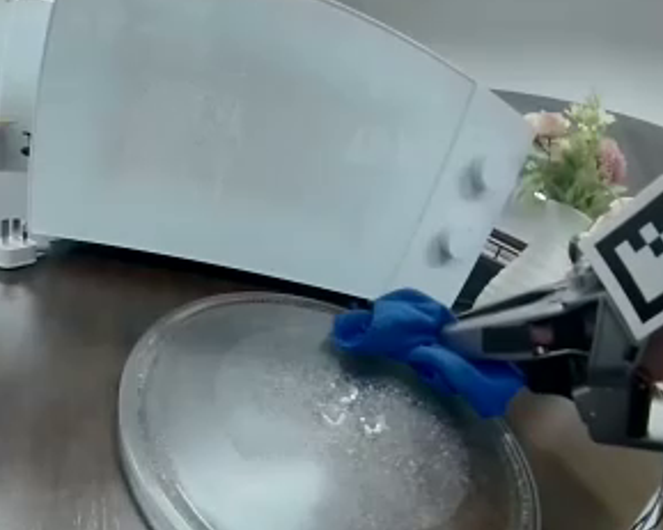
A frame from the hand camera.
Pixel [264, 189] appears at a camera distance of 304 millimeters.
In the real scene, pixel [264, 189] and pixel [92, 115] are separated by 151 millimeters, point to point.
Along the camera's viewing axis, pixel [542, 338] is 218 millimeters out.
From the lens, pixel [448, 356] is about 243 millimeters away.
Out of pixel [92, 115] and pixel [274, 207], the one further from the camera is pixel [274, 207].
Relative to the camera, pixel [285, 274] sits at a depth of 340 millimeters.
